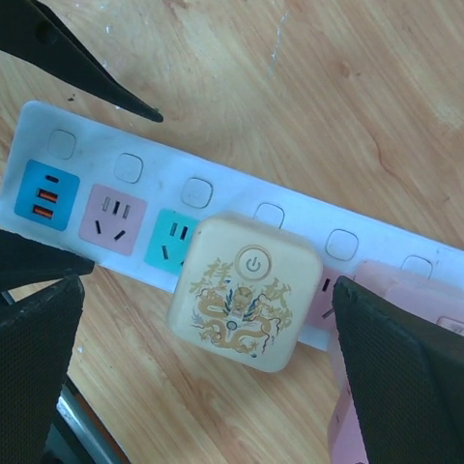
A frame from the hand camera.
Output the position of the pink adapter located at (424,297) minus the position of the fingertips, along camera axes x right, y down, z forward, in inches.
(3.4, 0.3, 0.6)

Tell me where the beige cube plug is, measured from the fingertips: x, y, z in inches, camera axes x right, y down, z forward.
(0.7, -0.1, 0.8)

